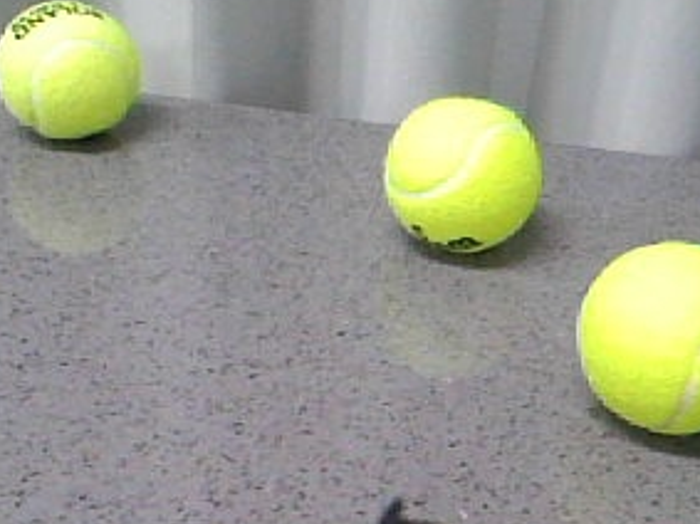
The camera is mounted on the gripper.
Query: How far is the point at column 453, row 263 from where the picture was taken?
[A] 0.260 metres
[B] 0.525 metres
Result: [B]
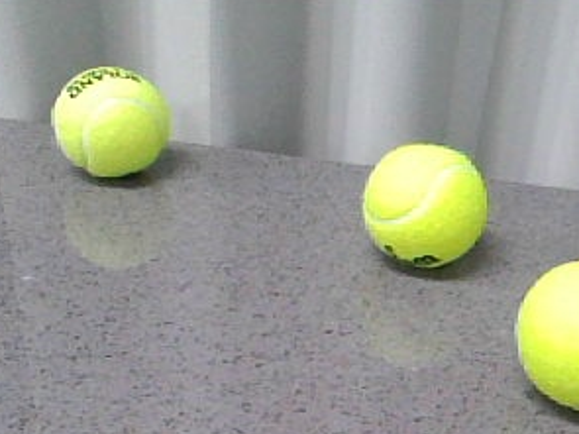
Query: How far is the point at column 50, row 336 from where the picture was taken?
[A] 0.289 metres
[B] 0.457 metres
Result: [B]
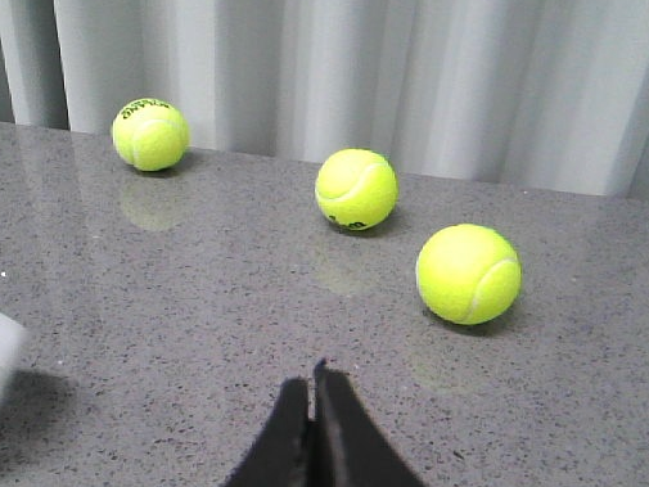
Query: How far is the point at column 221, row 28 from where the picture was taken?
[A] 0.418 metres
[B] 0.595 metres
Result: [B]
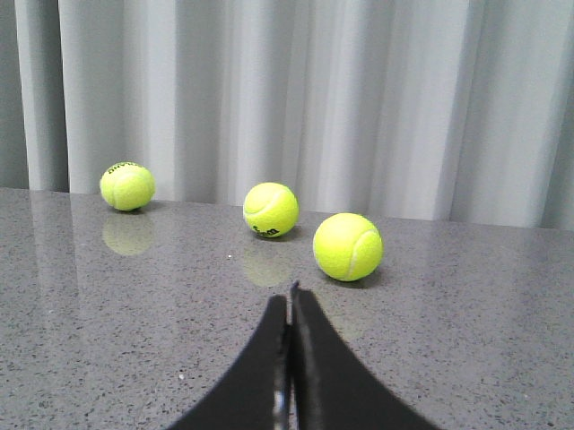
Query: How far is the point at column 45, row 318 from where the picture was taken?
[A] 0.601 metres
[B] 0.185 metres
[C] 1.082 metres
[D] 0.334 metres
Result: [D]
